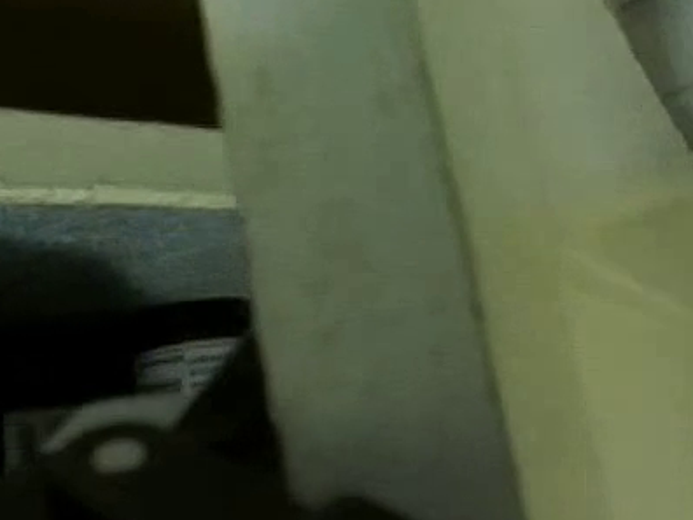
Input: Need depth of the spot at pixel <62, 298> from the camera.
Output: Approx. 43.5 centimeters
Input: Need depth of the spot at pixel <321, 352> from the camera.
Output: Approx. 11.9 centimeters
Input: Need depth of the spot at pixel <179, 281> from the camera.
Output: Approx. 44.8 centimeters
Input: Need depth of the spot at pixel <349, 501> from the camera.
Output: Approx. 9.8 centimeters
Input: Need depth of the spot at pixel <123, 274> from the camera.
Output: Approx. 41.9 centimeters
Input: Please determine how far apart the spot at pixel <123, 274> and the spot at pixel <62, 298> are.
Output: Approx. 2.9 centimeters
